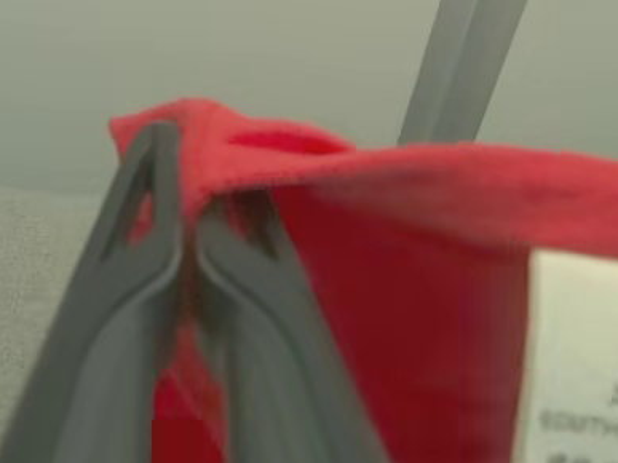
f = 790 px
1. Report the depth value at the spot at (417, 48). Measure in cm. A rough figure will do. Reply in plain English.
Somewhere near 71 cm.
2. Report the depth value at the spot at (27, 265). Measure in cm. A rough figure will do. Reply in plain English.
Somewhere near 33 cm.
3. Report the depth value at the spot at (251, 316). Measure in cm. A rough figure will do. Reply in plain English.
Somewhere near 8 cm.
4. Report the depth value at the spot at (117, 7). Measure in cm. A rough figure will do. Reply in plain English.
Somewhere near 63 cm.
